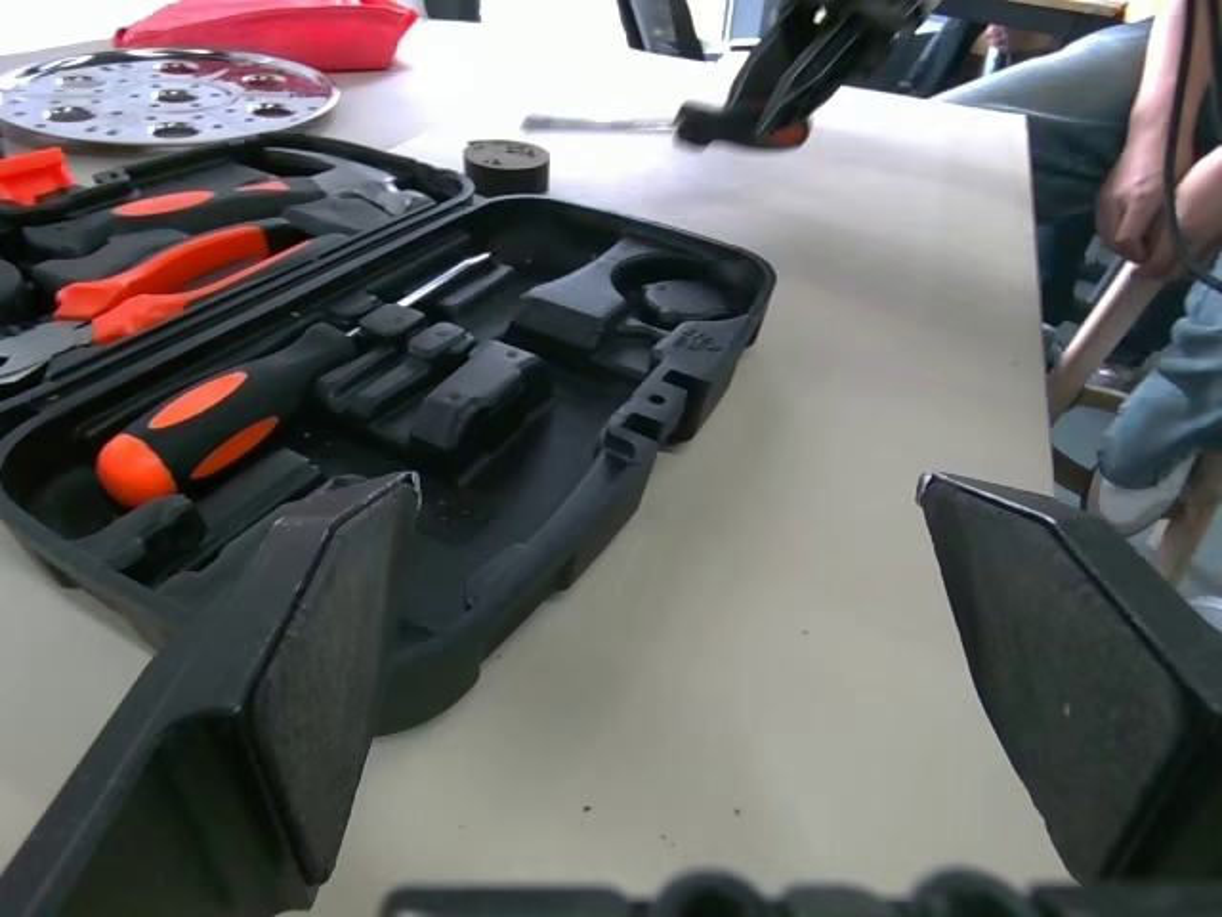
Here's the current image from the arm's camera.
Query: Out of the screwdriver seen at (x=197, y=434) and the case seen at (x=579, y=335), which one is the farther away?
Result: the case
